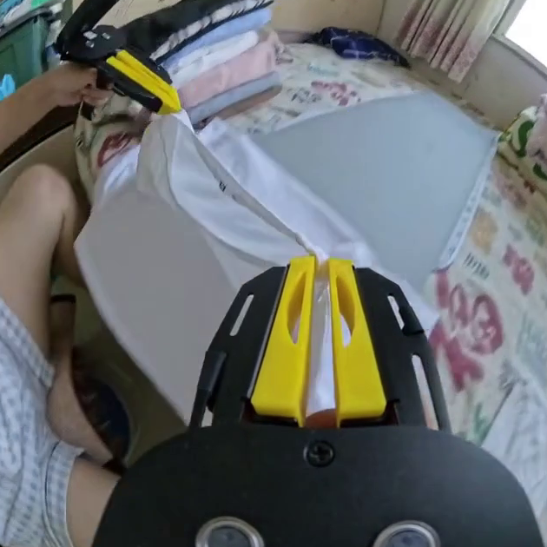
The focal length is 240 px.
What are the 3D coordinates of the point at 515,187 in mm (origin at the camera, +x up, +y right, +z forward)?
(556, 1485, 952)

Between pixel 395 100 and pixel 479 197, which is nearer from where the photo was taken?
pixel 479 197

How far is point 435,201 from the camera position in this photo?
0.753 meters

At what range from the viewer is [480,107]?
1.519 m

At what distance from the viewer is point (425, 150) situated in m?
0.909

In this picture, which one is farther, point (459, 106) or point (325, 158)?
point (459, 106)

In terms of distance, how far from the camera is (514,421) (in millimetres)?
397

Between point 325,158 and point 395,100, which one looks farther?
point 395,100

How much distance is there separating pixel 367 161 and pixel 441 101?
5.090ft

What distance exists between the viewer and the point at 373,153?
2.739ft

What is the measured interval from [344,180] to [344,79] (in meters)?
1.069

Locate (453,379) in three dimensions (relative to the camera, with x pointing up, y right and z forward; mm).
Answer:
(-290, 462, 483)

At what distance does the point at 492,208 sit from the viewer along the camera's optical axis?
80.9cm

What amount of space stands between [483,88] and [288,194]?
270.8cm

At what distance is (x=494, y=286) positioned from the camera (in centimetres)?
61.8

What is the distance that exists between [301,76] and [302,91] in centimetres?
23.1

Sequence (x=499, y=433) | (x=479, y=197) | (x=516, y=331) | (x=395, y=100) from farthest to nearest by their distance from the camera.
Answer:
(x=395, y=100) > (x=479, y=197) > (x=516, y=331) > (x=499, y=433)

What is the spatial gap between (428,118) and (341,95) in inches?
23.34

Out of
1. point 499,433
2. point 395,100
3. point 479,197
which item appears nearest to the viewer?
point 499,433

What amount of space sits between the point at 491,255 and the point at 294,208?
0.784 m

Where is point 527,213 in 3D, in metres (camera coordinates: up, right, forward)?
(0.360, 1.437, 0.853)

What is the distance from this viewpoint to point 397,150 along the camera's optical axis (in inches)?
34.24

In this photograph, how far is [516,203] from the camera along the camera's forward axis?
0.871 meters
